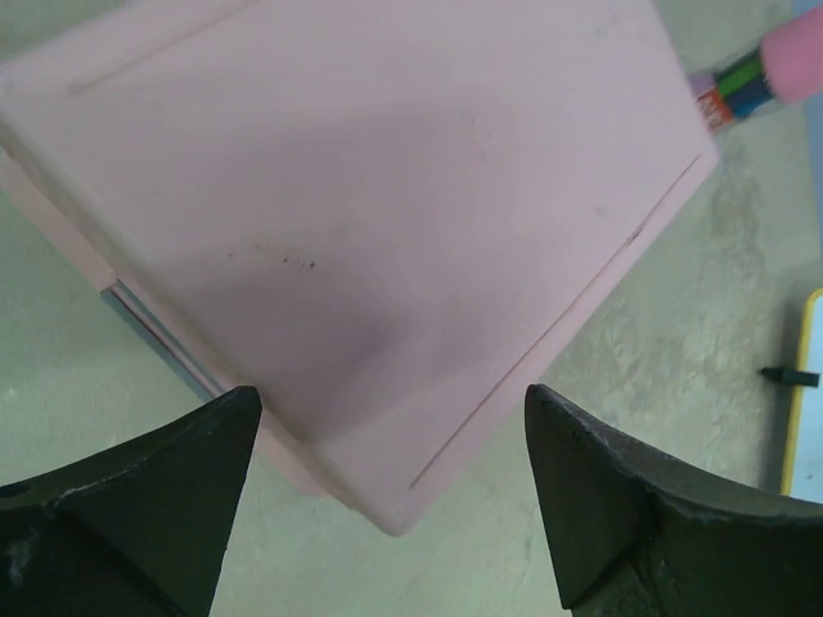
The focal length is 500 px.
Is the pink cap located at (790, 48) to the gripper's left or to its right? right
What is the forward (approach-axis) distance from the jaw tips to the pink cap located at (790, 48) (mm)? 204 millimeters
